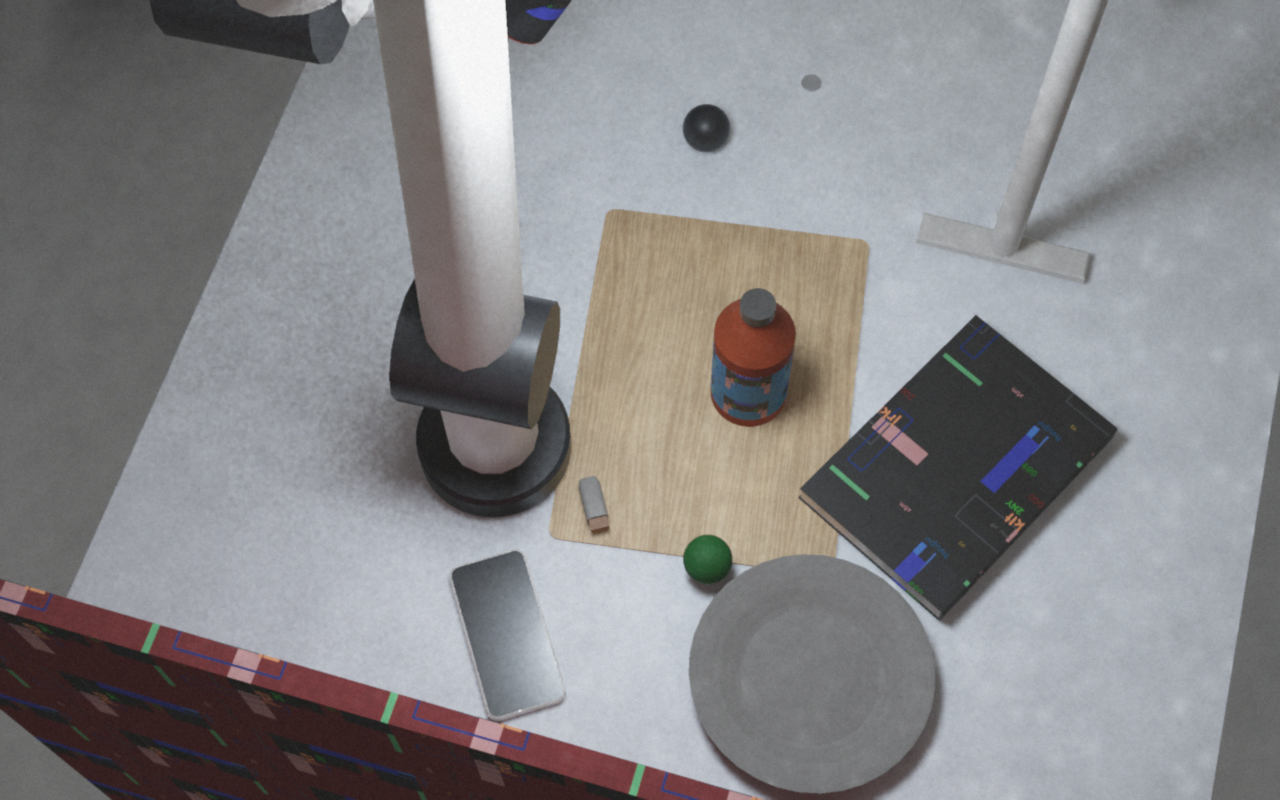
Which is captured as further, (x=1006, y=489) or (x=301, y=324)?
(x=301, y=324)

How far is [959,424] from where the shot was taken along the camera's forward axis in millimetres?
1608

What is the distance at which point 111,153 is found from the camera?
2.796 metres

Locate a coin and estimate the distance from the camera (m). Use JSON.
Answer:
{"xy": [811, 83], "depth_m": 1.791}

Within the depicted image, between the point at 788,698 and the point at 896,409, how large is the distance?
28.0cm

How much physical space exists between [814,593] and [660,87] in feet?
1.795

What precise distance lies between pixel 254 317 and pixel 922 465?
63.1 cm

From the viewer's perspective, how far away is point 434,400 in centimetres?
142.6

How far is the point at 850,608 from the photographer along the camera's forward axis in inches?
61.18

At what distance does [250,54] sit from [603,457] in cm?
150.8

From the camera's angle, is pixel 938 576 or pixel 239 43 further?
pixel 938 576

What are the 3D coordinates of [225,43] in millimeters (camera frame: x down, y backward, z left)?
(-244, -1239, 284)

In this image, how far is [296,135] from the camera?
1.772 m

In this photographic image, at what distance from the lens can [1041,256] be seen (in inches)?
66.72

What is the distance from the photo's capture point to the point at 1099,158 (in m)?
1.754

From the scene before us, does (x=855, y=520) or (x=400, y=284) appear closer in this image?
(x=855, y=520)

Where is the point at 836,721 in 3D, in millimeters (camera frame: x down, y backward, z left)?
(270, -1516, -165)

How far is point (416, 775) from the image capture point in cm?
125.9

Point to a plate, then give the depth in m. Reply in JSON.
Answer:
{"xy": [811, 673], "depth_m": 1.534}
